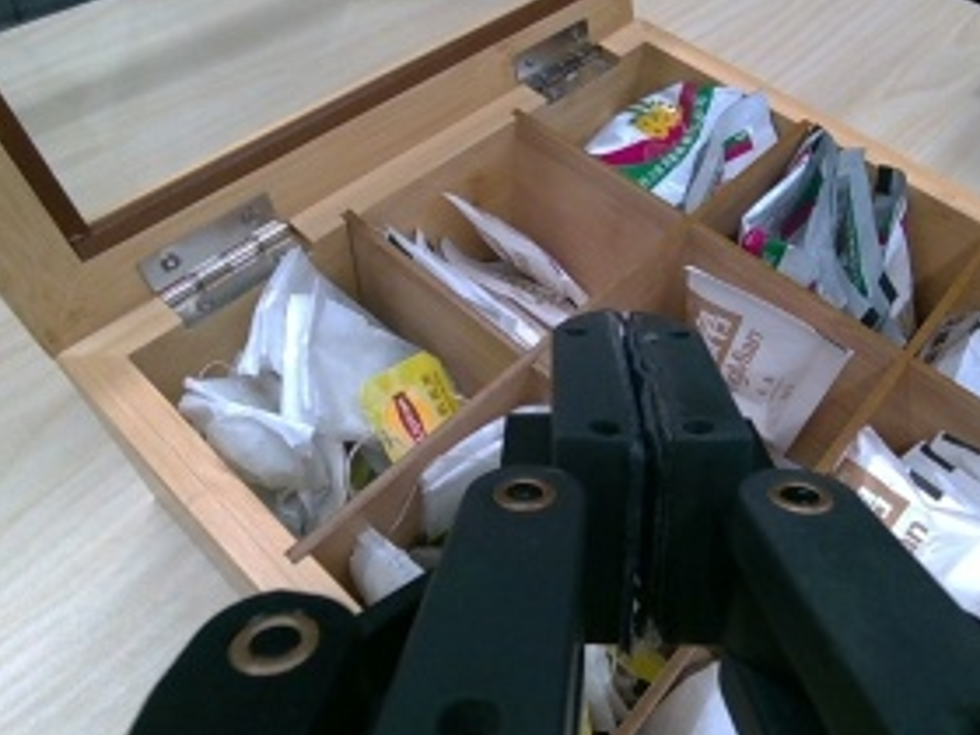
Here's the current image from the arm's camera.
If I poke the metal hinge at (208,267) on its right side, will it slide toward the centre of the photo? No.
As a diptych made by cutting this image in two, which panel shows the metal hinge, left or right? Left.
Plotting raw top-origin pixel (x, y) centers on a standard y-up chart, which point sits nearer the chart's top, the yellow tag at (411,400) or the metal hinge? The yellow tag.
